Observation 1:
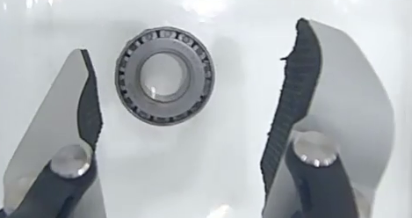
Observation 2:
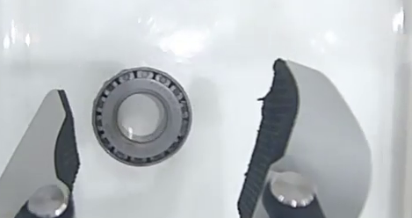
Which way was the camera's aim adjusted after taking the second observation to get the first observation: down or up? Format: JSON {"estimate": "down"}
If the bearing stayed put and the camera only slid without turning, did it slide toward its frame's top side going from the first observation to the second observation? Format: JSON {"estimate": "yes"}
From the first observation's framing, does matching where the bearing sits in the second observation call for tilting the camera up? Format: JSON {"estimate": "yes"}
